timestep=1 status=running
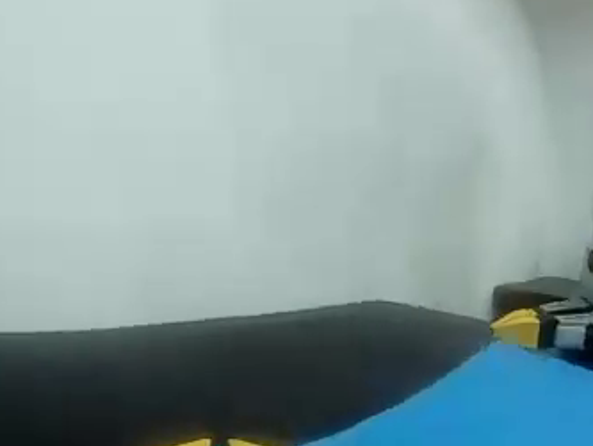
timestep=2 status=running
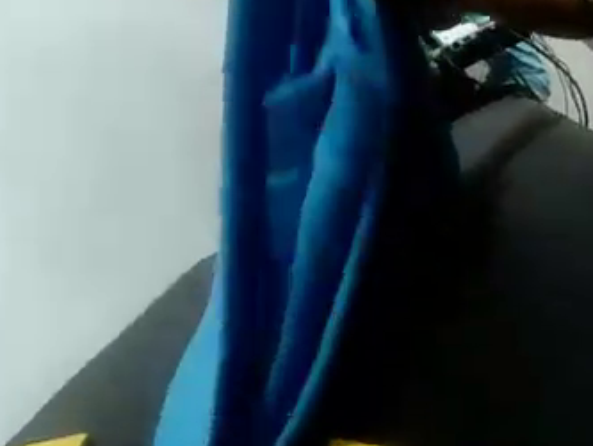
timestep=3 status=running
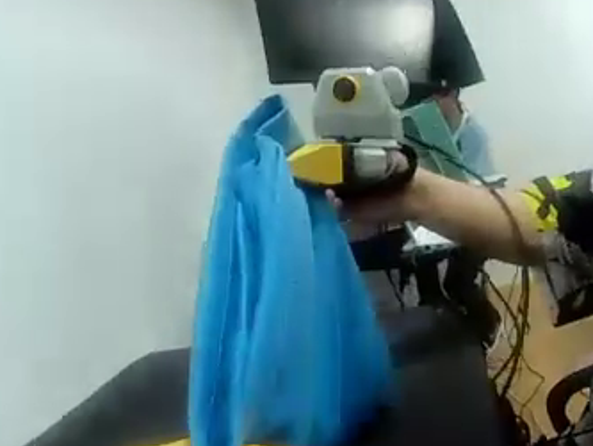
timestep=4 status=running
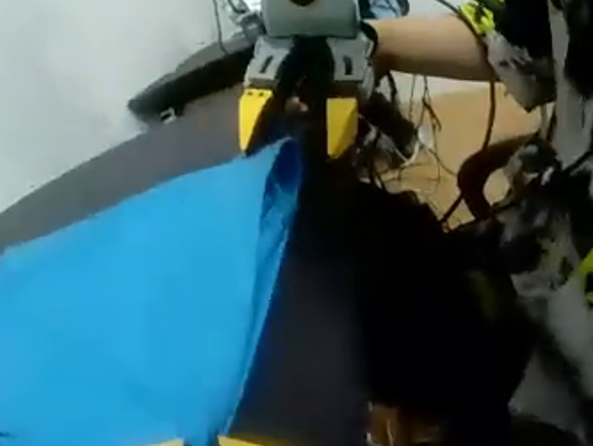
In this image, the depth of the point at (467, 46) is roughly 34.1 centimeters.
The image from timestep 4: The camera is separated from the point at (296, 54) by 29.3 centimeters.
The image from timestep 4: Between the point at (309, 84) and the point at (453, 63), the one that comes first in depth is the point at (309, 84).
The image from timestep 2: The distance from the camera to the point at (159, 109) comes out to 90.6 centimeters.
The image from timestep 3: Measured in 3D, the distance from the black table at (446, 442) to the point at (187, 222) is 98.7 centimeters.
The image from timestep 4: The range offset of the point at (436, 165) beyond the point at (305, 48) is 127.6 centimeters.
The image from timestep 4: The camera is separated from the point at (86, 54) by 102.4 centimeters.
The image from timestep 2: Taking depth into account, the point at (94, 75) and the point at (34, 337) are 63.5 centimeters apart.
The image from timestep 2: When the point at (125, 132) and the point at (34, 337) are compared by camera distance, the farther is the point at (125, 132).
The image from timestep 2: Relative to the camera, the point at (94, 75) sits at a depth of 77.2 centimeters.
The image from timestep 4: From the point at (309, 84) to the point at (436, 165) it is 141.9 centimeters.
